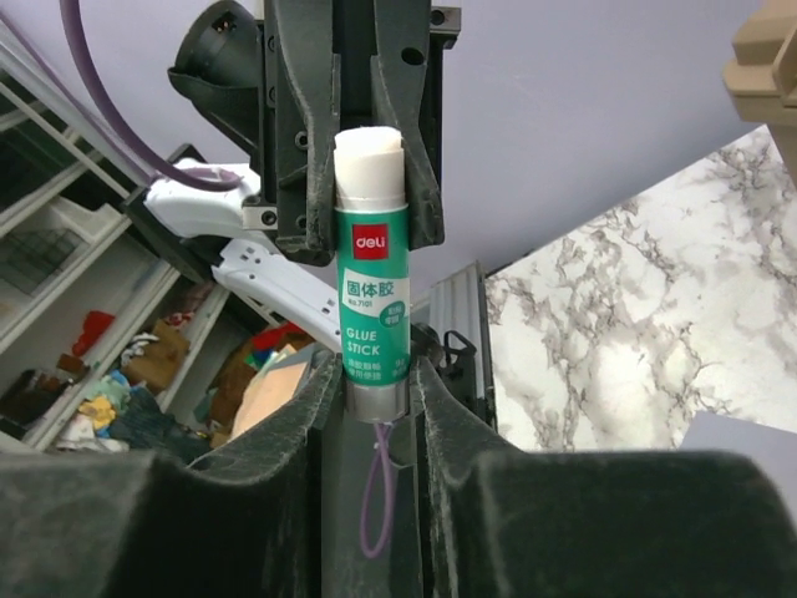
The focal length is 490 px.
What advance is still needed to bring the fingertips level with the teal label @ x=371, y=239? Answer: 5 mm
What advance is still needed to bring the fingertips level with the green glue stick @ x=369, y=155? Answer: 16 mm
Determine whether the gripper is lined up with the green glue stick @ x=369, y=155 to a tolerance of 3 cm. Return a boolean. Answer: false
